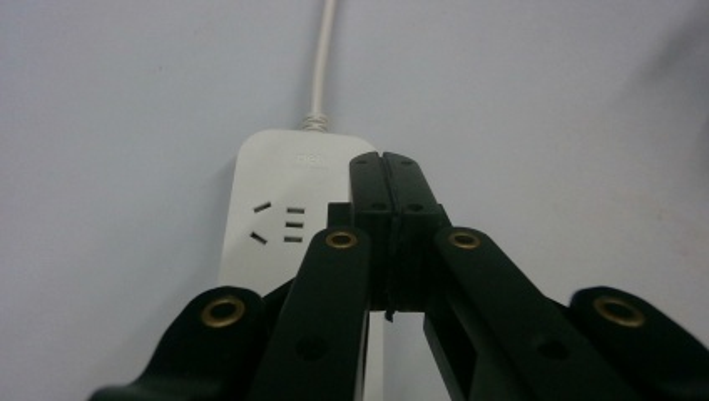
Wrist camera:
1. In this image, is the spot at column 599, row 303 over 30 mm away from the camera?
Yes.
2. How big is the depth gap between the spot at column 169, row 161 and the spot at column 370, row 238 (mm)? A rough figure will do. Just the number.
105
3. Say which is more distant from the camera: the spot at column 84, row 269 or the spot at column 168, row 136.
spot at column 168, row 136
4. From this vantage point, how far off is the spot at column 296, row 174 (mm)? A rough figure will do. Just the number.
164
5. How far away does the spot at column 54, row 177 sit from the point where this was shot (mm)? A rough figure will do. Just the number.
180
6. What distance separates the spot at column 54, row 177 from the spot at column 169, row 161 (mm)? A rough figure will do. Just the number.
55
